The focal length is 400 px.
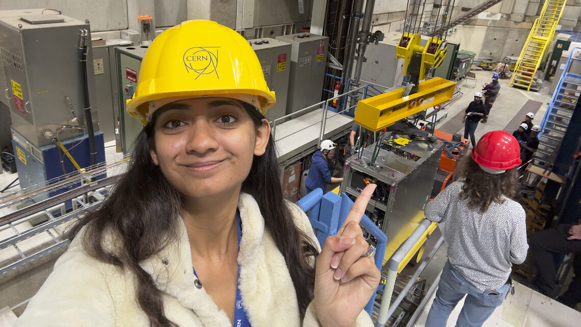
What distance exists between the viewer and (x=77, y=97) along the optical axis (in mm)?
4496

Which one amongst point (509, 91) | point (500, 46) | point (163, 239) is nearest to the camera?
point (163, 239)

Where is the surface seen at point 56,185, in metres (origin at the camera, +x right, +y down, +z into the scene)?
(-1.90, 0.18, 3.26)

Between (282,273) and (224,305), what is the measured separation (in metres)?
0.24

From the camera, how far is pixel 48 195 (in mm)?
4449

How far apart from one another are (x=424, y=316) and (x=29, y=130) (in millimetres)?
4542

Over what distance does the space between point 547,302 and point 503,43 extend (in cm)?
1932

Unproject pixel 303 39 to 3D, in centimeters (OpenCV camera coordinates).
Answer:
(24, -231, 748)

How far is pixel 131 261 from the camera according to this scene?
1.16m

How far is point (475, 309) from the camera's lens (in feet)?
10.0

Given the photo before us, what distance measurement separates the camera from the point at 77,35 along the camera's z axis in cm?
428

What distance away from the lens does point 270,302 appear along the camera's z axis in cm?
146

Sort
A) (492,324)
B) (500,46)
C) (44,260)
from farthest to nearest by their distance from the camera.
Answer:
1. (500,46)
2. (492,324)
3. (44,260)

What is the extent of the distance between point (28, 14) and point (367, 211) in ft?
14.4

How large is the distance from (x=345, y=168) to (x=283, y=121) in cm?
320

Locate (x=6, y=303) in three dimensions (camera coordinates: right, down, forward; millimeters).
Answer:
(-2088, 1026, 2943)

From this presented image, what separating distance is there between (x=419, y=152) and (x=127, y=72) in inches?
160

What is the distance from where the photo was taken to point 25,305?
2893 millimetres

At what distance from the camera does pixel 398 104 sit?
4289mm

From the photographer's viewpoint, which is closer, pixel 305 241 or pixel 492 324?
pixel 305 241

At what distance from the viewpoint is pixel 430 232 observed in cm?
486

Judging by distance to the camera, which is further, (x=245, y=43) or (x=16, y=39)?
(x=16, y=39)
